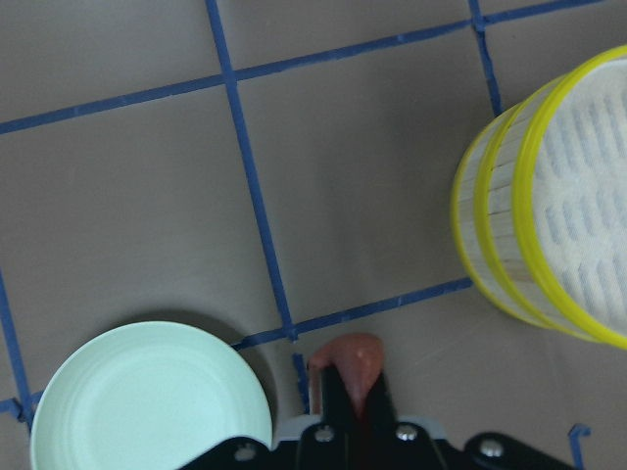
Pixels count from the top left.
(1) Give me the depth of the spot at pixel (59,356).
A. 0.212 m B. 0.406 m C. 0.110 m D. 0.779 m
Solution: B. 0.406 m
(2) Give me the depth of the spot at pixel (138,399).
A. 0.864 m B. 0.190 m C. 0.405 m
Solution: C. 0.405 m
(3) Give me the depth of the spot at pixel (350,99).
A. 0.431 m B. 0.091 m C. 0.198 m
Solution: A. 0.431 m
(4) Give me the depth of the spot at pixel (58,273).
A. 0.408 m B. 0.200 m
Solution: A. 0.408 m
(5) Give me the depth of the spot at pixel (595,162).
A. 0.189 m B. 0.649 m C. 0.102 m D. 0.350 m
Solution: D. 0.350 m
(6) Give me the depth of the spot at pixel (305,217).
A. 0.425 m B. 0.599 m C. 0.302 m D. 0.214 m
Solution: A. 0.425 m
